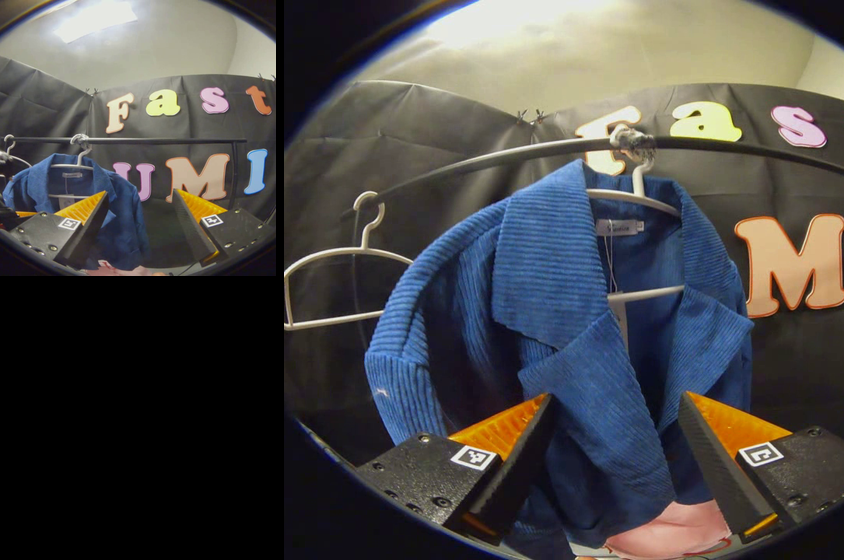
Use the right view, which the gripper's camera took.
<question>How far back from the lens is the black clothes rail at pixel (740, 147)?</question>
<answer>About 7.3 inches</answer>
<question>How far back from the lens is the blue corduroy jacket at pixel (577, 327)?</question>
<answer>About 5.2 inches</answer>
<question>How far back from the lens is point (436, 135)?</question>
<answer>About 24.1 inches</answer>
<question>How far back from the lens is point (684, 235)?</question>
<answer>About 8.0 inches</answer>
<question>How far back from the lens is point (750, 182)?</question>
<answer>About 18.8 inches</answer>
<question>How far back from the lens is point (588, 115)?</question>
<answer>About 34.1 inches</answer>
